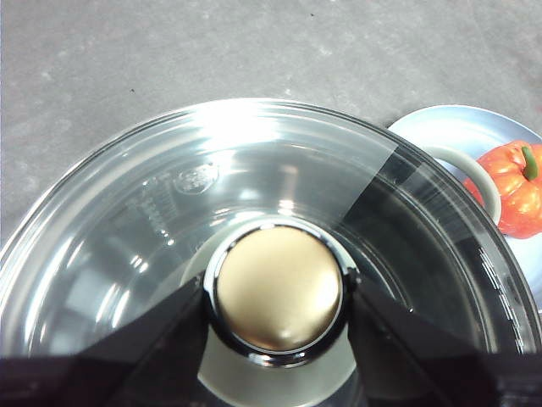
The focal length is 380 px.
**Question:** Find the real distance, not the image one, between the spot at 210,59 and the spot at 395,379.
[A] 161 cm
[B] 81 cm
[C] 40 cm
**Answer:** C

**Question:** Need the camera-distance difference: the spot at 140,117 minus the spot at 395,379.
[A] 58 cm
[B] 30 cm
**Answer:** B

**Question:** The spot at 228,150 is less than 29 cm from camera, true?
[A] No
[B] Yes
**Answer:** B

**Question:** How far away from the viewer does the spot at 280,69 sit?
[A] 25 cm
[B] 14 cm
[C] 43 cm
**Answer:** C

